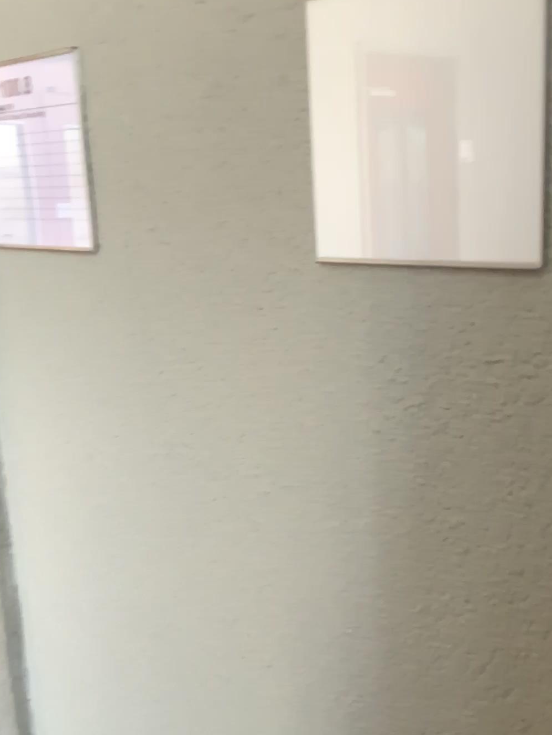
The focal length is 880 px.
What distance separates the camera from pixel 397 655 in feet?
2.57

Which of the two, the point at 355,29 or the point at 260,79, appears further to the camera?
the point at 260,79

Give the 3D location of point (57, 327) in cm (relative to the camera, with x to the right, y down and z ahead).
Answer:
(-26, -5, 108)

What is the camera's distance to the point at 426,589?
745 mm

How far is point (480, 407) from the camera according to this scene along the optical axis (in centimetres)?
67

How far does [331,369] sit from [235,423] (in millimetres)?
147

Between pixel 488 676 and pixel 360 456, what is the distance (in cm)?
21

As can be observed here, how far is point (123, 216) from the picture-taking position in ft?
3.10

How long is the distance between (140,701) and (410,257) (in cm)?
71

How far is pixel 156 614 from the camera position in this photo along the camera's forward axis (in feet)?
3.42

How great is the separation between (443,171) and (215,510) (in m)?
0.45

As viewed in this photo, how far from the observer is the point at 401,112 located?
0.67 metres

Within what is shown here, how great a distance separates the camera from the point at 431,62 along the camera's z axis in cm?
64

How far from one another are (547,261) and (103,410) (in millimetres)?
597

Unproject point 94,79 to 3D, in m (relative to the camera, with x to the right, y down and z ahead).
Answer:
(-0.19, -0.30, 0.94)

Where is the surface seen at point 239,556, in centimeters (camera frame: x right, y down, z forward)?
(-4, 20, 91)

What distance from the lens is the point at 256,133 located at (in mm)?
787

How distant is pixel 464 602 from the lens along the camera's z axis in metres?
0.72

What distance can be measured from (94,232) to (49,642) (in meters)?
0.61
